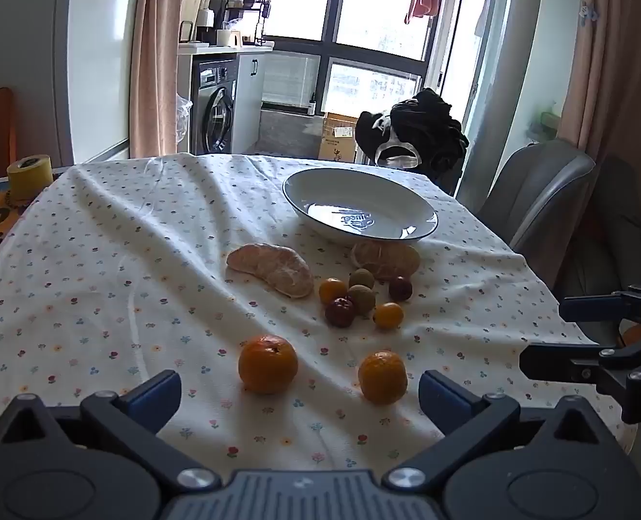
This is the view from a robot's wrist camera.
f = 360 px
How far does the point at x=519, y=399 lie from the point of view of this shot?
27.4 cm
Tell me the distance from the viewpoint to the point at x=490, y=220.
136.7 cm
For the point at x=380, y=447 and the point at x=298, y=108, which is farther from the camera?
The point at x=298, y=108
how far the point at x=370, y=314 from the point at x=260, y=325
10.8 cm
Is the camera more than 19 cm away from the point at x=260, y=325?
Yes
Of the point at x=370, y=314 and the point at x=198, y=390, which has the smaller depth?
The point at x=198, y=390
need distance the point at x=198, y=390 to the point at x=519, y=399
27.5 cm
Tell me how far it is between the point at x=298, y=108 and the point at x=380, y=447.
301.5 cm
